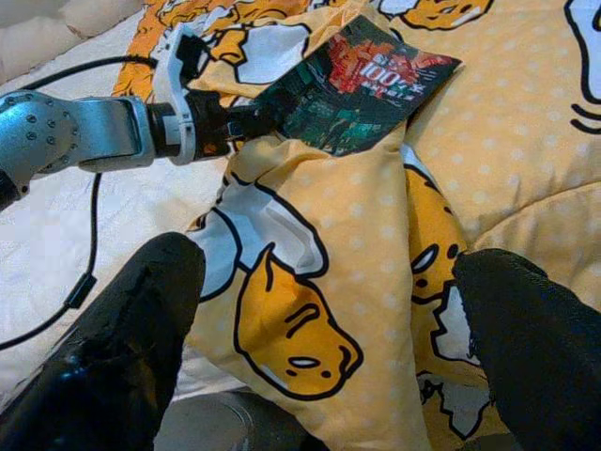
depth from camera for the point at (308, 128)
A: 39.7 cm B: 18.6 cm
A
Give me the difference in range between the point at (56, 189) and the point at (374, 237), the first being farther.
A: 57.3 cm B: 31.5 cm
B
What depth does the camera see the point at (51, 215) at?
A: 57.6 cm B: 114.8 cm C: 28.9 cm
A
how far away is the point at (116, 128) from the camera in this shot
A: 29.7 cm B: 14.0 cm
A
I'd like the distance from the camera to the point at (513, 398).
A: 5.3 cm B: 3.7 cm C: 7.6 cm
C
